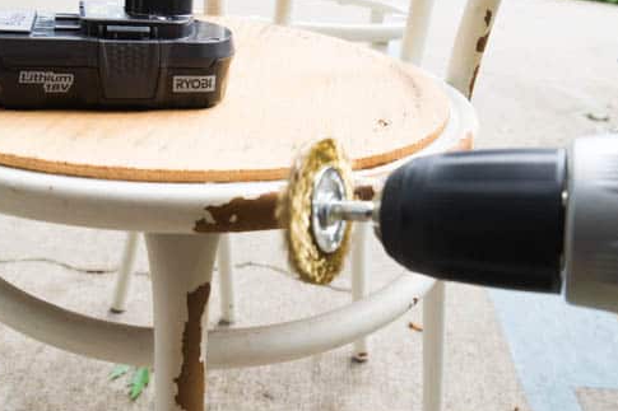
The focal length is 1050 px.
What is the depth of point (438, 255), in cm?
36.0
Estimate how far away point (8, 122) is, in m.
0.531
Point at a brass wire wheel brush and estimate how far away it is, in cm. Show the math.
Location: (316, 213)
Opposite edges: (314, 283), (321, 140)
Span in pixels = sqrt((321 - 314)^2 + (283 - 140)^2) = 143 px
True span: about 5.2 cm
Depth = focal length * true span / span in pixels = 1050 * 5.2 / 143 = 38.2 cm
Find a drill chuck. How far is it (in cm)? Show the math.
Location: (479, 218)
Opposite edges: (380, 213), (563, 222)
Span in pixels = sqrt((563 - 380)^2 + (222 - 213)^2) = 183 px
True span: about 6.2 cm
Depth = focal length * true span / span in pixels = 1050 * 6.2 / 183 = 35.6 cm
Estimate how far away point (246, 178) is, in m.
0.493
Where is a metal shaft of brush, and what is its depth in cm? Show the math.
Location: (352, 210)
Opposite edges: (328, 210), (377, 210)
Span in pixels = 377 - 328 = 49 px
True span: about 1.8 cm
Depth = focal length * true span / span in pixels = 1050 * 1.8 / 49 = 38.6 cm
